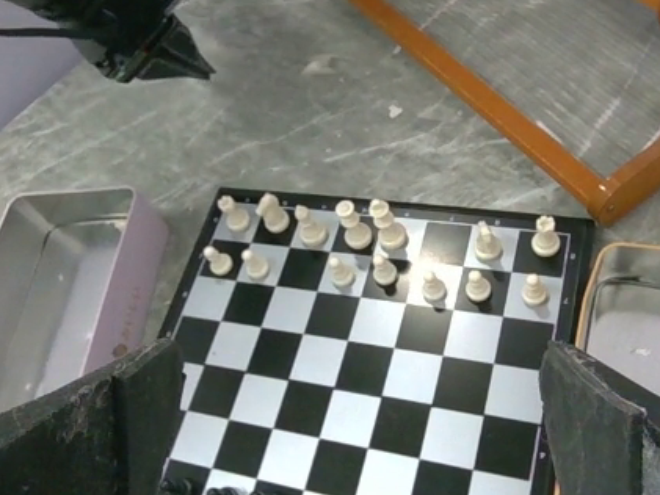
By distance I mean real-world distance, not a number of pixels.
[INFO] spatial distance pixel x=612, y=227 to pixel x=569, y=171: 0.047 m
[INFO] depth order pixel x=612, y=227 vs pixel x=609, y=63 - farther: pixel x=609, y=63
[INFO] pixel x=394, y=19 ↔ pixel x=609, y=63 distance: 0.178 m
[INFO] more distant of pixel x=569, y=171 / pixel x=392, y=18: pixel x=392, y=18
